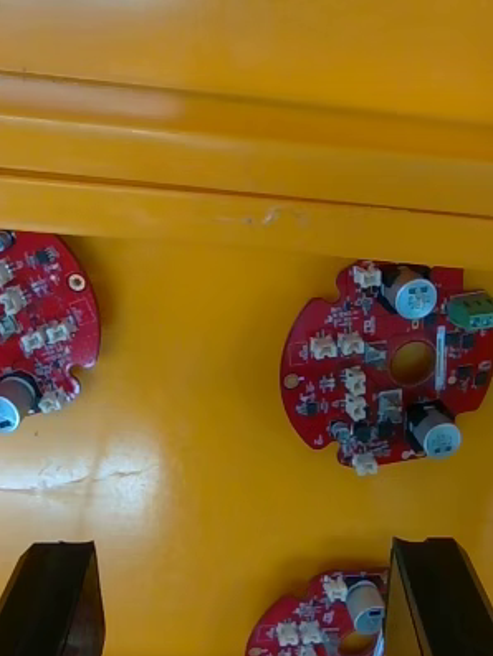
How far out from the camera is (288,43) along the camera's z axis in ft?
0.711

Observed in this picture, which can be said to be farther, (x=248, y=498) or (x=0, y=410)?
(x=248, y=498)

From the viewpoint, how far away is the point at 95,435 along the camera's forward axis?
277 mm

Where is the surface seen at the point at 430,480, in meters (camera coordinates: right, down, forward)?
(0.081, 0.066, 0.294)

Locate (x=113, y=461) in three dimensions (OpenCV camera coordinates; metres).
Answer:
(-0.056, 0.056, 0.283)

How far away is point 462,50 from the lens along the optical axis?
0.719 feet

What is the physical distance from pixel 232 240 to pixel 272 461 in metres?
0.135

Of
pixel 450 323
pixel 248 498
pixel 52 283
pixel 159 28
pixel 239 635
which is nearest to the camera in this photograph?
pixel 159 28

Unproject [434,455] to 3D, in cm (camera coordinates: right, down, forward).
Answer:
(7.3, 4.9, 26.1)

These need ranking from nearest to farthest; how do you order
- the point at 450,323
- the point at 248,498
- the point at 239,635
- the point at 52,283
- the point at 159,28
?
the point at 159,28 → the point at 52,283 → the point at 450,323 → the point at 248,498 → the point at 239,635

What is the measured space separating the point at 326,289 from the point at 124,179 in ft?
0.347

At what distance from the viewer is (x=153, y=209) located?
0.573 feet

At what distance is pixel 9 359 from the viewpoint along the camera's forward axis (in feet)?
0.825

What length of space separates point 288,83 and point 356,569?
0.221 meters

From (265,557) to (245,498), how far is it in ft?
0.114

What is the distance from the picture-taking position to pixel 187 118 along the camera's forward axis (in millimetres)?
189

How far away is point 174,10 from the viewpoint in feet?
0.692

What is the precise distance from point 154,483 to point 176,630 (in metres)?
0.085

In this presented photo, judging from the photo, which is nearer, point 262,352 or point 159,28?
point 159,28

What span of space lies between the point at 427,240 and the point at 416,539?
178 mm

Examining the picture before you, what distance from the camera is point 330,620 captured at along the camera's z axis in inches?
12.11

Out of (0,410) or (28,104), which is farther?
(0,410)

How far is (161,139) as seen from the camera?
0.168m
